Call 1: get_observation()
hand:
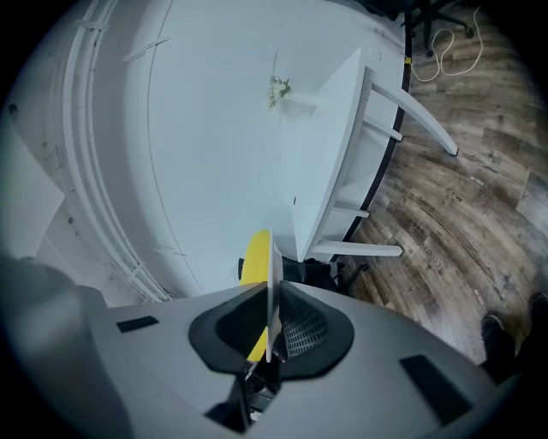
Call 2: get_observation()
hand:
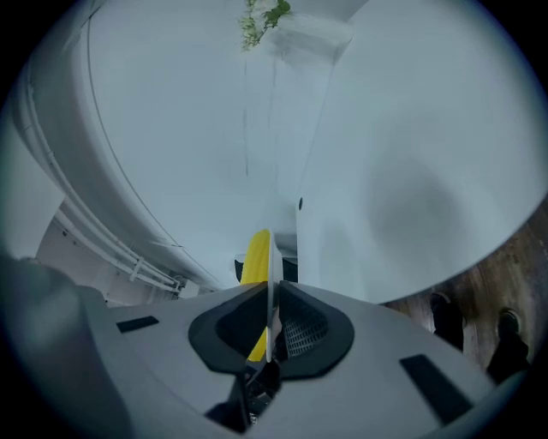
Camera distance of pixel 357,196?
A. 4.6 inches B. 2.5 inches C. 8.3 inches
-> C
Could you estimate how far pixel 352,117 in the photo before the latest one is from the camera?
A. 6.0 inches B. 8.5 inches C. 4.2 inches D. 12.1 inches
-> D
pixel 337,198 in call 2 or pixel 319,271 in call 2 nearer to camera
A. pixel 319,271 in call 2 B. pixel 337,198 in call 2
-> B
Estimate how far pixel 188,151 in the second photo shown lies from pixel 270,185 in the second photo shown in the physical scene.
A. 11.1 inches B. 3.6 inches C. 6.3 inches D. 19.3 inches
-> D
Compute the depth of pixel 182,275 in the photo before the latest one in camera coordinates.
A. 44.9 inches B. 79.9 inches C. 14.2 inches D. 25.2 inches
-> B
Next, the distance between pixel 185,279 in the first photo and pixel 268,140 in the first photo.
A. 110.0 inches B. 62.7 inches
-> A
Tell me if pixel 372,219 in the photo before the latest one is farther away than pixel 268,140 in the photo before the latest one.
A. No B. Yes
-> B
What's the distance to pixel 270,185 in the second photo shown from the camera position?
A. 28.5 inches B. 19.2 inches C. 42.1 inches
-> A
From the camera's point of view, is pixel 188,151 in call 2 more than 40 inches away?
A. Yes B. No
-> B
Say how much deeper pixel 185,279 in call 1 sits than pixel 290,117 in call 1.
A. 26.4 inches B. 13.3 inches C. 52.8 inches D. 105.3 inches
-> C
